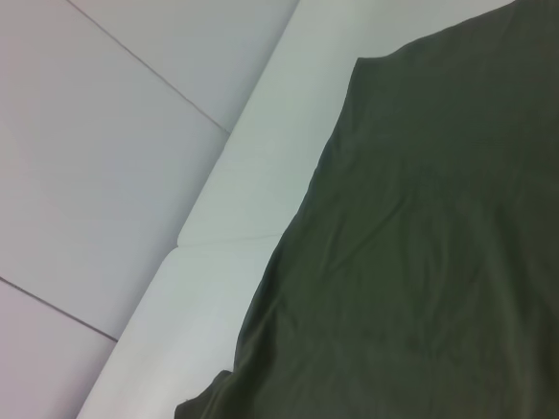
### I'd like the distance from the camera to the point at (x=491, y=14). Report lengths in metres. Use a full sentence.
From where the picture was taken, the point at (x=491, y=14) is about 0.607 m away.

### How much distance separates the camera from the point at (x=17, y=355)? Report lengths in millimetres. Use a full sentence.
From the viewpoint of this photo, the point at (x=17, y=355) is 775 mm away.

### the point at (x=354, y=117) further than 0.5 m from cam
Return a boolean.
true

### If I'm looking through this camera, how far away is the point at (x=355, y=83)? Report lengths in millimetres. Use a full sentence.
The camera sees the point at (x=355, y=83) at a depth of 745 mm.

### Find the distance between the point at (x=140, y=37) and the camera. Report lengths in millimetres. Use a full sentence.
From the lens, the point at (x=140, y=37) is about 924 mm away.

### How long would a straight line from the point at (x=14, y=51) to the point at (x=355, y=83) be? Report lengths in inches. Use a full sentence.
The estimated distance from the point at (x=355, y=83) to the point at (x=14, y=51) is 18.5 in.

